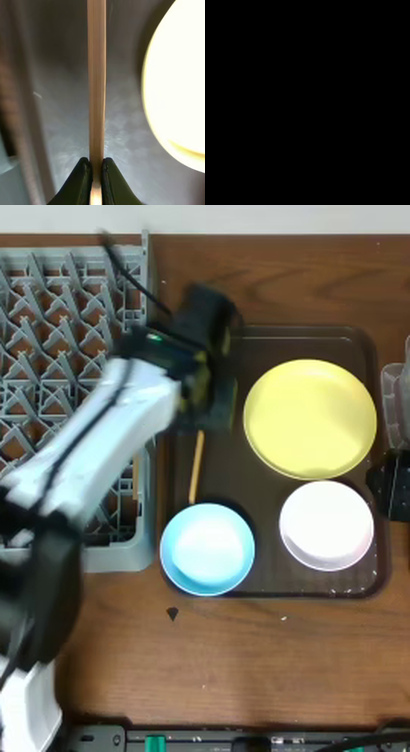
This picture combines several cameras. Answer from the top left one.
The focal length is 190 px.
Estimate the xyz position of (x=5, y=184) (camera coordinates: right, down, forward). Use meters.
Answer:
(-0.077, 0.066, 0.142)

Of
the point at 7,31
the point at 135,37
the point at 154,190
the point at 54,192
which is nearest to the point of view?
the point at 54,192

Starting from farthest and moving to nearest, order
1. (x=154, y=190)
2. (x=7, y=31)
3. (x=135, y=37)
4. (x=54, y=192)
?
(x=154, y=190)
(x=135, y=37)
(x=7, y=31)
(x=54, y=192)

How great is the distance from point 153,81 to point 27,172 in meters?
0.147

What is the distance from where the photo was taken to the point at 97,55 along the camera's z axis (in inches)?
3.28

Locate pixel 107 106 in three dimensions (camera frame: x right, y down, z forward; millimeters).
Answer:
(5, 4, 179)

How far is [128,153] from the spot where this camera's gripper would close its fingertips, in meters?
0.101

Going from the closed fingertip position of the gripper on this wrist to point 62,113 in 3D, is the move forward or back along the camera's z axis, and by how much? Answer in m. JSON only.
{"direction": "forward", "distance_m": 0.078}

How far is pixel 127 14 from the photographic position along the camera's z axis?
16.9 cm

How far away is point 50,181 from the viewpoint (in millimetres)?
179

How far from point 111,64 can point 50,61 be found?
56 millimetres

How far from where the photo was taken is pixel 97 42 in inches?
3.22

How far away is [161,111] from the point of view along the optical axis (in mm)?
185

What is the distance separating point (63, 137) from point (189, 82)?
13.5cm

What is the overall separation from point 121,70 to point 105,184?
12.2cm

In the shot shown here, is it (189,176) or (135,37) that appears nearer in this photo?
(135,37)

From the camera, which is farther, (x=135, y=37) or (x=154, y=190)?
(x=154, y=190)

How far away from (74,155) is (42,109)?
0.054 m

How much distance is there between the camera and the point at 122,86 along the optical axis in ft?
0.584

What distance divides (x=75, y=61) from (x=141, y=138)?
0.100m

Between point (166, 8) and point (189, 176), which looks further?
point (189, 176)

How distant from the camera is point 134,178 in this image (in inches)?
7.65

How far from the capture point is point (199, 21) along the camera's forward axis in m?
0.178

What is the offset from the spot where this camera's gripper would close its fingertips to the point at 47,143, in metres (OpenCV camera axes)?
(-0.047, 0.006, 0.079)

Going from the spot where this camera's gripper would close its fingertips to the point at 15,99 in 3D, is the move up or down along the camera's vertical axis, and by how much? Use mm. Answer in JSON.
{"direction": "up", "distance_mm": 37}

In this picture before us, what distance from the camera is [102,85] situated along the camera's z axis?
0.287 ft

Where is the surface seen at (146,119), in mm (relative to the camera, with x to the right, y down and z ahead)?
(43, 17, 187)
